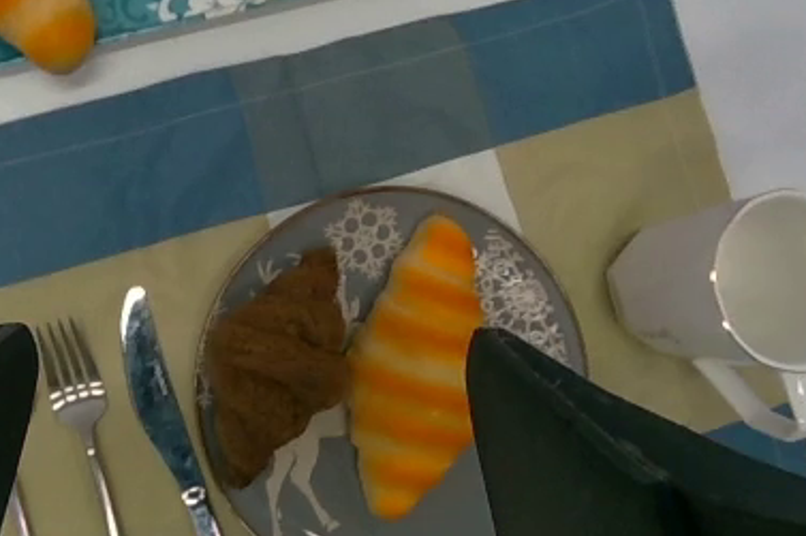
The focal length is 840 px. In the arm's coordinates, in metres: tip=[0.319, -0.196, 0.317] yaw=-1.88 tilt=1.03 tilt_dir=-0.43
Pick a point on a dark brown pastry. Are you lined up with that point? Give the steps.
Dark brown pastry: pixel (274, 361)
Spot straight below the gripper: (162, 353)
Gap right in the image ≈ 0.048 m
Gap up in the image ≈ -0.005 m
Image right, in the arm's axes = (cos(yaw), sin(yaw)) = (cos(-1.88), sin(-1.88)) = (-0.304, -0.953)
Image up, in the arm's axes = (-sin(yaw), cos(yaw)) = (0.953, -0.304)
Move = gap right * image right + gap up * image up = 0.048 * (-0.304, -0.953) + (-0.005) * (0.953, -0.304) = (-0.019, -0.044) m
Target = tip + move = (0.319, -0.196) + (-0.019, -0.044) = (0.300, -0.240) m
Distance to move = sqrt((-0.019)^2 + (-0.044)^2) = 0.048 m
Lined up (within 0.02 m)? 0.048 >= 0.02, so no
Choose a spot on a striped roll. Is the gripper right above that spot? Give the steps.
Striped roll: pixel (413, 387)
Spot straight below the gripper: (162, 353)
Gap right in the image ≈ 0.118 m
Gap up in the image ≈ -0.017 m
Image right, in the arm's axes = (cos(yaw), sin(yaw)) = (cos(-1.88), sin(-1.88)) = (-0.304, -0.953)
Image up, in the arm's axes = (-sin(yaw), cos(yaw)) = (0.953, -0.304)
Move = gap right * image right + gap up * image up = 0.118 * (-0.304, -0.953) + (-0.017) * (0.953, -0.304) = (-0.052, -0.107) m
Target = tip + move = (0.319, -0.196) + (-0.052, -0.107) = (0.267, -0.303) m
Distance to move = sqrt((-0.052)^2 + (-0.107)^2) = 0.119 m
Lined up (within 0.02 m)? 0.119 >= 0.02, so no
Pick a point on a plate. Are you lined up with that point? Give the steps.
Plate: pixel (548, 329)
Spot straight below the gripper: (162, 353)
Gap right in the image ≈ 0.210 m
Gap up in the image ≈ 0.013 m
Image right, in the arm's axes = (cos(yaw), sin(yaw)) = (cos(-1.88), sin(-1.88)) = (-0.304, -0.953)
Image up, in the arm's axes = (-sin(yaw), cos(yaw)) = (0.953, -0.304)
Move = gap right * image right + gap up * image up = 0.210 * (-0.304, -0.953) + 0.013 * (0.953, -0.304) = (-0.051, -0.204) m
Target = tip + move = (0.319, -0.196) + (-0.051, -0.204) = (0.268, -0.400) m
Distance to move = sqrt((-0.051)^2 + (-0.204)^2) = 0.210 m
Lined up (within 0.02 m)? 0.210 >= 0.02, so no
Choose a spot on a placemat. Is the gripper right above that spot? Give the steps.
Placemat: pixel (313, 116)
Spot straight below the gripper: (162, 353)
Gap right in the image ≈ 0.079 m
Gap up in the image ≈ 0.129 m
Image right, in the arm's axes = (cos(yaw), sin(yaw)) = (cos(-1.88), sin(-1.88)) = (-0.304, -0.953)
Image up, in the arm's axes = (-sin(yaw), cos(yaw)) = (0.953, -0.304)
Move = gap right * image right + gap up * image up = 0.079 * (-0.304, -0.953) + 0.129 * (0.953, -0.304) = (0.099, -0.115) m
Target = tip + move = (0.319, -0.196) + (0.099, -0.115) = (0.418, -0.311) m
Distance to move = sqrt(0.099^2 + (-0.115)^2) = 0.152 m
Lined up (within 0.02 m)? 0.152 >= 0.02, so no
